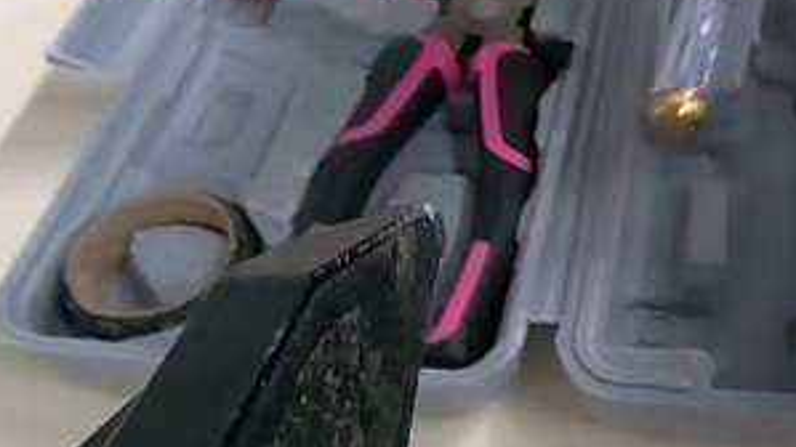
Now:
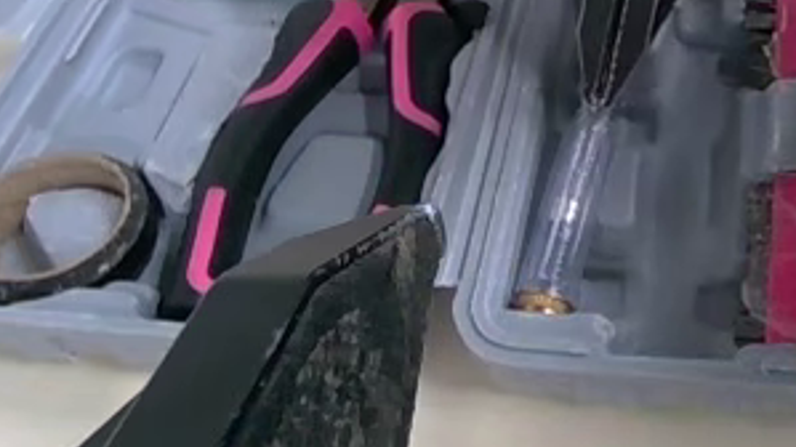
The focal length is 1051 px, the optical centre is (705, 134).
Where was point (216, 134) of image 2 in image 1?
[315, 172]
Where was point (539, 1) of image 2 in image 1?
[622, 38]
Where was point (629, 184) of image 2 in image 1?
[718, 222]
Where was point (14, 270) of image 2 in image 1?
[123, 305]
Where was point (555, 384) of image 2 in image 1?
[655, 419]
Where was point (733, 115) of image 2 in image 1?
out of view
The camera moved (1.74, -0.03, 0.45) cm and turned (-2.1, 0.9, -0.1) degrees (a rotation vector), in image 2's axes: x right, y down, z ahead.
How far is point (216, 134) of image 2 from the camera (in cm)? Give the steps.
Match in image 1: (315, 172)
Lens distortion: small
Without the rotation = (315, 172) rotated by (2.1, -0.9, 0.1) degrees = (296, 133)
Shift in x = 296 - 216 = 80 px
Pixels from centre = 296 - 705 = -409 px
Depth = (focal length * move right - pixels from centre * move ahead) / shift = (1051 * 1.74 - (-409) * 0.45) / 80 = (1828.74 - (-184.05)) / 80 = 2012.79 / 80 = 25.2 cm
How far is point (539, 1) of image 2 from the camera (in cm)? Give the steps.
Match in image 1: (622, 38)
Lens distortion: small
Without the rotation = (622, 38) rotated by (2.1, -0.9, 0.1) degrees = (605, -1)
Shift in x = 605 - 539 = 66 px
Pixels from centre = 605 - 705 = -100 px
Depth = (focal length * move right - pixels from centre * move ahead) / shift = (1051 * 1.74 - (-100) * 0.45) / 66 = (1828.74 - (-45)) / 66 = 1873.74 / 66 = 28.4 cm
